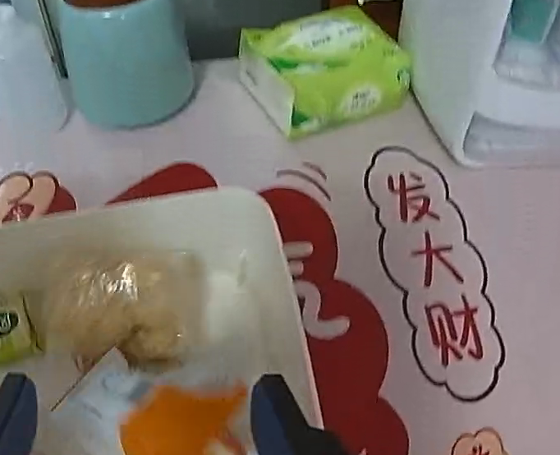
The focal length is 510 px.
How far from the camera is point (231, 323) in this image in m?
0.330

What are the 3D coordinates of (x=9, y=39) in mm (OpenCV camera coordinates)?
(-209, -158, 343)

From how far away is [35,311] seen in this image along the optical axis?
307mm

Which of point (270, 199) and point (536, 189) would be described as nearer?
point (270, 199)

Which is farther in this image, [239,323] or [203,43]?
[203,43]

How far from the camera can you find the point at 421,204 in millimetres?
407

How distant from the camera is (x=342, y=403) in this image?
0.308m

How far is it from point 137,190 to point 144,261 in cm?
11.0

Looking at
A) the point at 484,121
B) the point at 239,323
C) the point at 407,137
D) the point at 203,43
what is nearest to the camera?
the point at 239,323

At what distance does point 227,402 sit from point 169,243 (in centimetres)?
12.3

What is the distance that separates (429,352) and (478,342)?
4.2cm

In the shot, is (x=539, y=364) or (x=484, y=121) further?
(x=484, y=121)

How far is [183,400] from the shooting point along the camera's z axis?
0.206 meters

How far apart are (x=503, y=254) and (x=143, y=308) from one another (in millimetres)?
287

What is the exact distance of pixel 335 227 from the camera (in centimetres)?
38.6

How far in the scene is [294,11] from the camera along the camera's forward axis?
513 mm

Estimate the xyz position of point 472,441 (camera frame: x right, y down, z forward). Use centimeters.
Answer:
(13.7, 13.6, 30.0)

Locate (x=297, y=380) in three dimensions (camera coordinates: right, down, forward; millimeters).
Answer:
(11, 74, 238)

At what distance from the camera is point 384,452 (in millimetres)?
292

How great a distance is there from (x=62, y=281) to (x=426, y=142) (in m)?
0.334

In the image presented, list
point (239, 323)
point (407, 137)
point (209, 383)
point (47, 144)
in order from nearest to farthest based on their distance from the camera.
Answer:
point (209, 383) → point (239, 323) → point (47, 144) → point (407, 137)

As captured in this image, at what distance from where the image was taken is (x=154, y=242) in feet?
0.989

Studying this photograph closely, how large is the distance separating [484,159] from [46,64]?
393 mm
